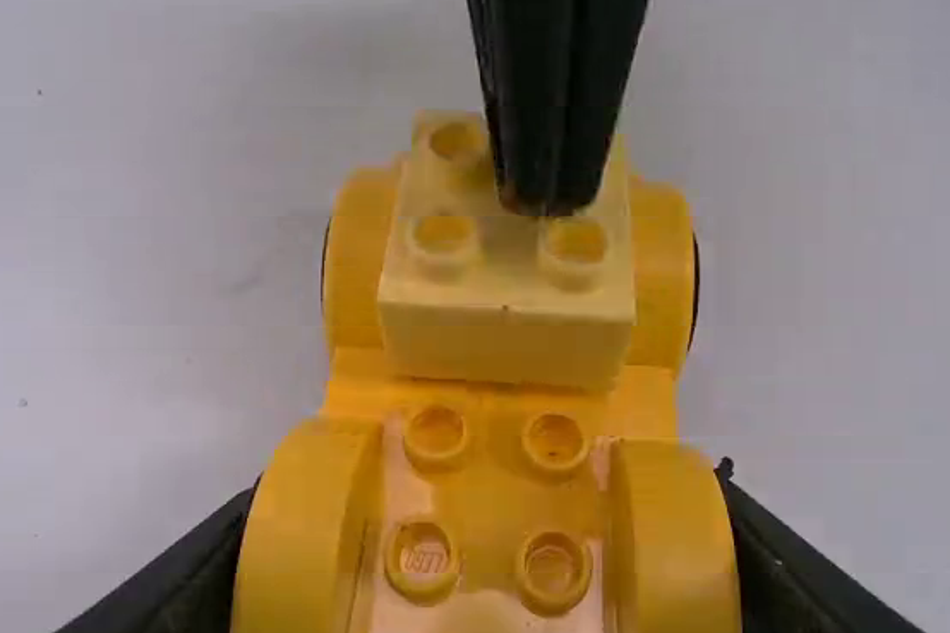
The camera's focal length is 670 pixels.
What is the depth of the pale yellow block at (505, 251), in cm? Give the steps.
Actual size ~ 3.2 cm
Opposite edges: (387, 241), (635, 262)
Size in pixels = sqrt((635 - 387)**2 + (262 - 241)**2) = 249 px
Depth = focal length * actual size / size in pixels = 670 * 3.2 / 249 = 8.6 cm
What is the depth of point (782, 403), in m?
0.120
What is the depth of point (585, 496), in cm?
8.8
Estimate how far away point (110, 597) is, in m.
0.063
